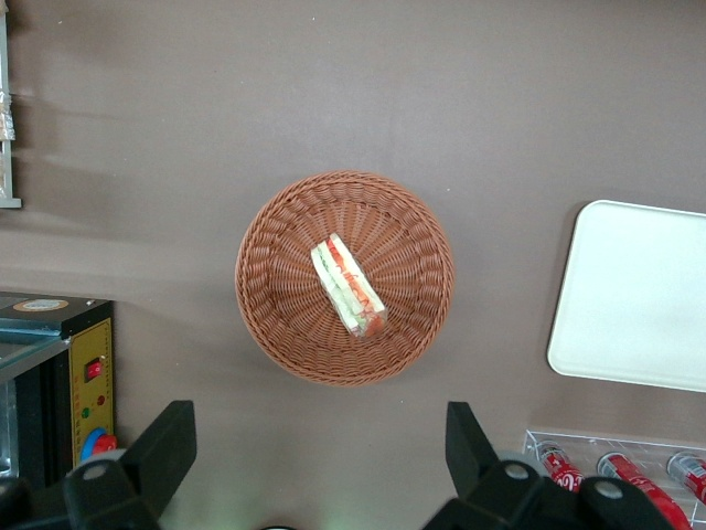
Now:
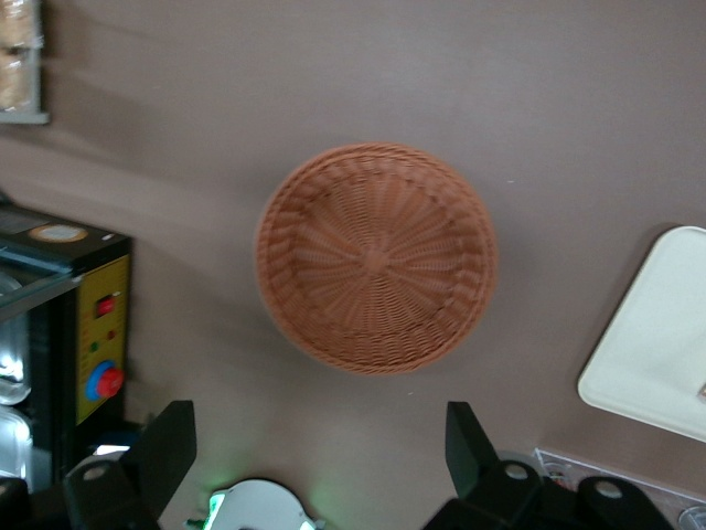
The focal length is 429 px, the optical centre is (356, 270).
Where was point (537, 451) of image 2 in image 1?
[529, 432]
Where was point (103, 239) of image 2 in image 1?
[86, 303]
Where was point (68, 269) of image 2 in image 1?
[57, 332]
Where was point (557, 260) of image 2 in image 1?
[502, 249]
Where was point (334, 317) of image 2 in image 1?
[318, 339]
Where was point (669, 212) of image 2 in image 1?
[580, 192]
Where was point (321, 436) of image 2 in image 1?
[324, 466]
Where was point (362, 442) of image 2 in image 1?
[365, 462]
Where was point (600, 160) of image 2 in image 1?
[516, 159]
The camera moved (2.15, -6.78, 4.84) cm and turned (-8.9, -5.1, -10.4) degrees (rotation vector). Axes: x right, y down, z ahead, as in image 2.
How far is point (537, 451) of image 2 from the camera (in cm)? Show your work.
Same point in image 1: (529, 432)
Lens distortion: small
Corrected for the turn = (529, 432) rotated by (8.9, 5.1, 10.4) degrees = (539, 395)
Parallax in y = 395 - 451 = -56 px
Pixels from centre = 395 - 270 = 125 px
Depth = (focal length * move down - pixels from centre * move ahead) / parallax = (429 * (-6.78) - 125 * 4.84) / (-56) = (-2908.62 - 605) / (-56) = -3513.62 / (-56) = 62.7 cm
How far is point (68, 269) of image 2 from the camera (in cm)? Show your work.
Same point in image 1: (57, 332)
Lens distortion: small
Corrected for the turn = (57, 332) rotated by (8.9, 5.1, 10.4) degrees = (111, 215)
Parallax in y = 215 - 269 = -54 px
Pixels from centre = 215 - 270 = -55 px
Depth = (focal length * move down - pixels from centre * move ahead) / parallax = (429 * (-6.78) - (-55) * 4.84) / (-54) = (-2908.62 - (-266.2)) / (-54) = -2642.42 / (-54) = 48.9 cm
